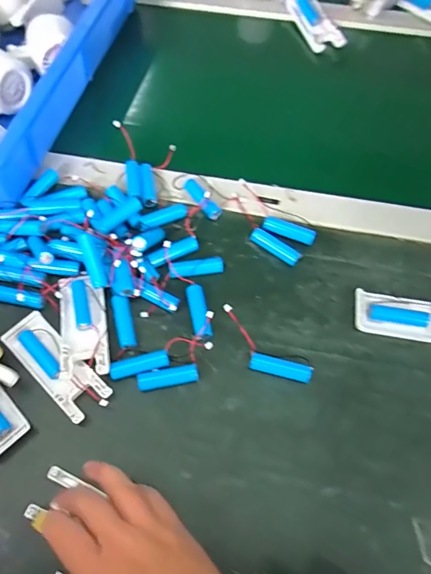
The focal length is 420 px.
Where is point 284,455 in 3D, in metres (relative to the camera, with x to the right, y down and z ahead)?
(0.054, 0.133, 0.327)

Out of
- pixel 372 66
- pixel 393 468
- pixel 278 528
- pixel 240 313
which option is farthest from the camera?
pixel 372 66

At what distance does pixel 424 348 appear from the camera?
386 mm

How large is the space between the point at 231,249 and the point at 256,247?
25 mm

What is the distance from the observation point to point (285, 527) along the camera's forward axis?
11.70 inches

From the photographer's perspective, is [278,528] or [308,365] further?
[308,365]

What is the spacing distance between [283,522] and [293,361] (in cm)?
12.7

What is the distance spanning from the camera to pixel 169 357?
0.36 meters

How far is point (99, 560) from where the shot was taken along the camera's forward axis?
232 millimetres

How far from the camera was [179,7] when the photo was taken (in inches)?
24.15

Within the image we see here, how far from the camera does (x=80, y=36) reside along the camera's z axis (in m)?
0.45

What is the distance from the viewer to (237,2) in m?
0.62

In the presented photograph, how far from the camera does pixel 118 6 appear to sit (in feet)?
1.76

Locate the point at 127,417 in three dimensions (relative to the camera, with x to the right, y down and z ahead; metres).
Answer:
(-0.073, 0.109, 0.336)

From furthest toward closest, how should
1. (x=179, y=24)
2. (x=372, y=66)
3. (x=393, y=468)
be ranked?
(x=372, y=66), (x=179, y=24), (x=393, y=468)

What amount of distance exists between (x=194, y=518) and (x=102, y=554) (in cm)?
9.3

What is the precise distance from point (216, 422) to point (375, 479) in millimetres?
128

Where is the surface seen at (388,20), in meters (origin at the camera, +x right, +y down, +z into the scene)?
(0.229, -0.355, 0.614)

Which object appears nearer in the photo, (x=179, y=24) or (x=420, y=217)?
(x=420, y=217)

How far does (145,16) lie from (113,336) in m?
0.49

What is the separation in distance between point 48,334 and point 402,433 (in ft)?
1.02

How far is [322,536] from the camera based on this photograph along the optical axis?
29.6 centimetres

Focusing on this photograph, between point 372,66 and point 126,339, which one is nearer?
point 126,339
